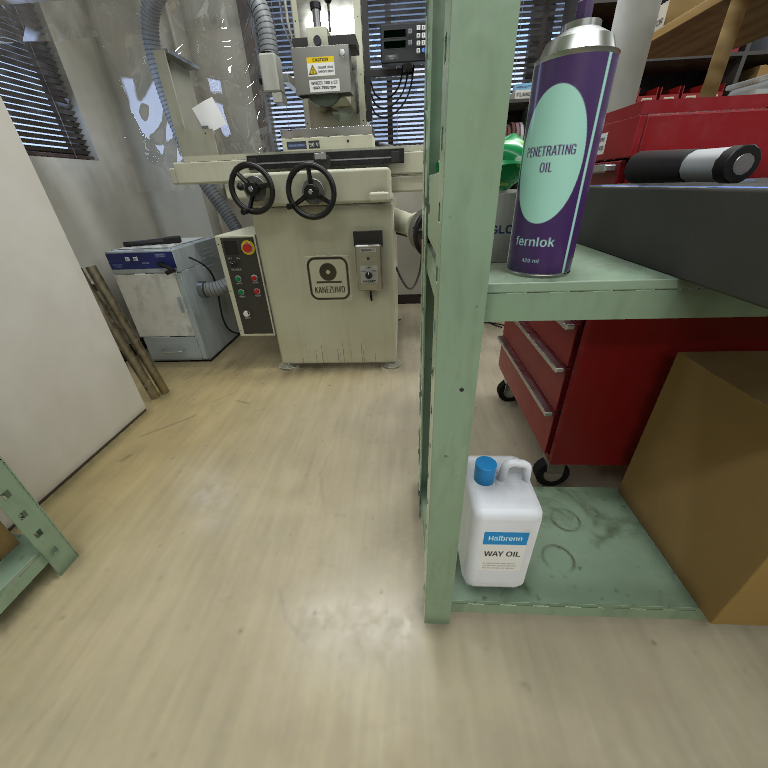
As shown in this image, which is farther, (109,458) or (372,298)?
(372,298)

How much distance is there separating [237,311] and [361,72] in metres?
1.306

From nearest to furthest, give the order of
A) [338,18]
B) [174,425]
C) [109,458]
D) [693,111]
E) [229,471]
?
[693,111], [229,471], [109,458], [174,425], [338,18]

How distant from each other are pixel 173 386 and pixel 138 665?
1.282 m

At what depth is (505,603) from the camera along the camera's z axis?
706 mm

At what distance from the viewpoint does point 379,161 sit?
4.892 ft

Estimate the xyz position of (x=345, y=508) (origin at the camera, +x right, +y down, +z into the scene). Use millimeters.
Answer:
(-115, 373, 1026)

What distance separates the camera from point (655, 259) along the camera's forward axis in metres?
0.400

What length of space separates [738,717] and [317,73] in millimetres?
2270

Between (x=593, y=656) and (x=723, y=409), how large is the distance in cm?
54.2

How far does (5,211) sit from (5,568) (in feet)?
3.194

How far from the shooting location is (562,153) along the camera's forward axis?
33.2cm

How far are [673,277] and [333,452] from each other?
3.504ft

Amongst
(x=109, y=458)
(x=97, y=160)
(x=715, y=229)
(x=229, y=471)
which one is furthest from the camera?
(x=97, y=160)

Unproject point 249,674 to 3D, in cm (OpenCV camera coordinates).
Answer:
(-26.8, 58.0, 68.3)

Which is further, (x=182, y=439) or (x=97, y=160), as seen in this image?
(x=97, y=160)

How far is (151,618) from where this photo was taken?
781 mm

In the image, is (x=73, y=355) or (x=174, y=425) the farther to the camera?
(x=174, y=425)

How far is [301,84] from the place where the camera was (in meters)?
1.470

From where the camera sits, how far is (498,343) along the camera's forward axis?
79.41 inches

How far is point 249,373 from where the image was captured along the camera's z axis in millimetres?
1805

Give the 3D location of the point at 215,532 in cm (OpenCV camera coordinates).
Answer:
(-47.8, 42.1, 97.1)

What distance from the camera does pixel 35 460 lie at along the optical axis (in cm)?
106.8
